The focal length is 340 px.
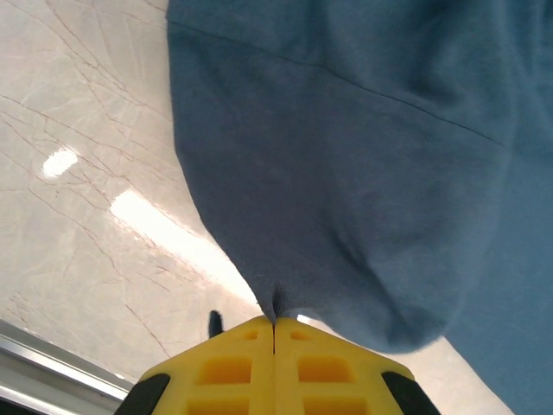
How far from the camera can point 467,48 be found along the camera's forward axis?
147 mm

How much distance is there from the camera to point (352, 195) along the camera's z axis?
0.163 m

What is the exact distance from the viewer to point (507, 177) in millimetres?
178

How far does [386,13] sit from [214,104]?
82mm

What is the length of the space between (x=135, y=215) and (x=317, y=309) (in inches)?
4.05

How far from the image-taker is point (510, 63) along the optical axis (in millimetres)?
152

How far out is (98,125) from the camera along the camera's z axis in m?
0.143

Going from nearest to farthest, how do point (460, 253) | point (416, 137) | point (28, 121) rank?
point (28, 121), point (416, 137), point (460, 253)

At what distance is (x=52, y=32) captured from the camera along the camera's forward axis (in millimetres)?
129

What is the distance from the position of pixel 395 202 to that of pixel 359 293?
0.050 metres

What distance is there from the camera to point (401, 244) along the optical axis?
17.1cm

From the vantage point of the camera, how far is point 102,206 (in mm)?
155

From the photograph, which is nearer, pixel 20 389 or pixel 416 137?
pixel 416 137

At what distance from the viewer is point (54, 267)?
0.162 m

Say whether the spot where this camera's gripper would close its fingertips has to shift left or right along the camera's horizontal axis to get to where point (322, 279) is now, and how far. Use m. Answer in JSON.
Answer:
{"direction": "right", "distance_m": 0.025}

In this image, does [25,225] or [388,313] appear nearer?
[25,225]

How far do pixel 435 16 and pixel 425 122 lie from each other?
4.4cm

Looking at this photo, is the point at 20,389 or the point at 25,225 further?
the point at 20,389

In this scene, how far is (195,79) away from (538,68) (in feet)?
0.522

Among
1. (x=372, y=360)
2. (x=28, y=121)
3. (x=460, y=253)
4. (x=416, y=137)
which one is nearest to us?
(x=372, y=360)

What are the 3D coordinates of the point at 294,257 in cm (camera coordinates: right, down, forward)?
(1.1, 2.4, 17.0)

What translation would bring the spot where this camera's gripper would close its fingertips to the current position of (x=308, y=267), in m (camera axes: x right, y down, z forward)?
(0.018, -0.005, 0.079)

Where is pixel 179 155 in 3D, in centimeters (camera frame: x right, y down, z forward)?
(-4.1, -2.4, 15.1)

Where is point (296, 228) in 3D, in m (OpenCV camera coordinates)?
(0.012, 0.010, 0.167)

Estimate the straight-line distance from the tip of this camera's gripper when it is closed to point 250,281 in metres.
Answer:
0.086

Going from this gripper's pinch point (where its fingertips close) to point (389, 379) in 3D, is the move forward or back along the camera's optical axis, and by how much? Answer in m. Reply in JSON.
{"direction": "back", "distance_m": 0.032}

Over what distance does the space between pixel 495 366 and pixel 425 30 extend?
22.0 cm
